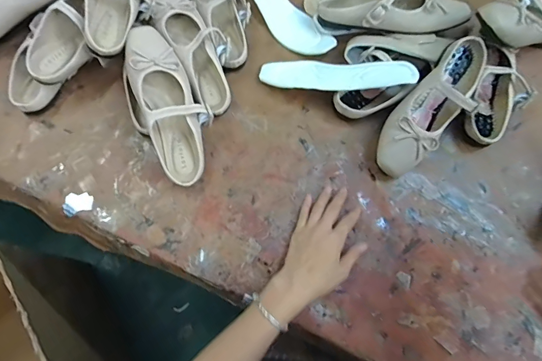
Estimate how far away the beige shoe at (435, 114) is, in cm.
55.2
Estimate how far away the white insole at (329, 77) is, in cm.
58.1
